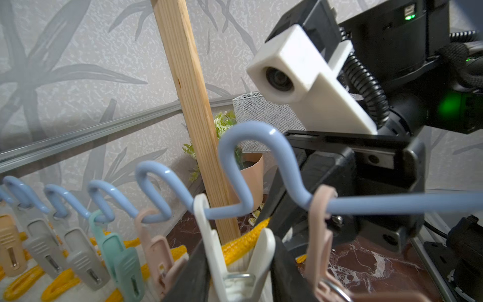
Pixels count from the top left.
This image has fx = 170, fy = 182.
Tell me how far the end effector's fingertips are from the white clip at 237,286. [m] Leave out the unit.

0.018

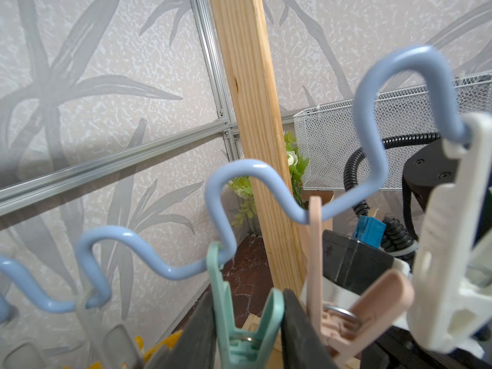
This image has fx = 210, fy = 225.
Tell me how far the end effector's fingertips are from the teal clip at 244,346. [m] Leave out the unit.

0.019

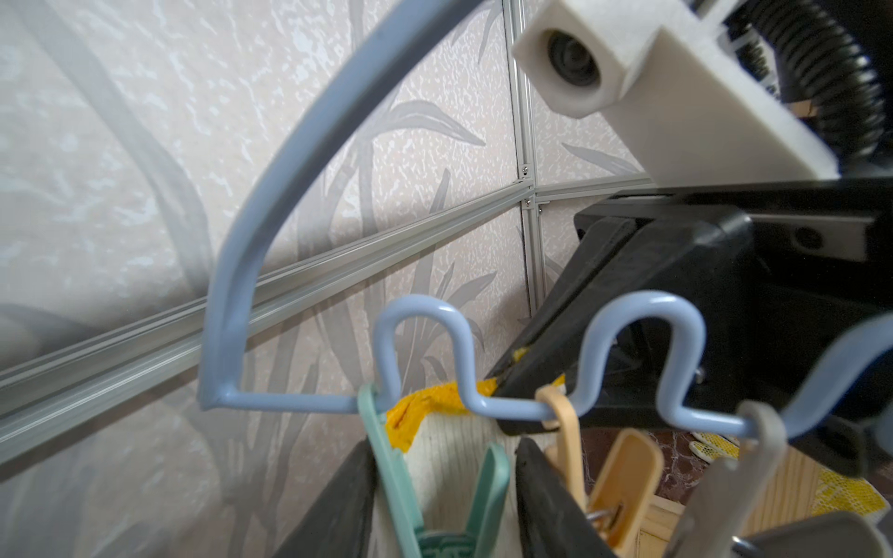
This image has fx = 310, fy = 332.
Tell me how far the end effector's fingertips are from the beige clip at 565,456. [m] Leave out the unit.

0.035

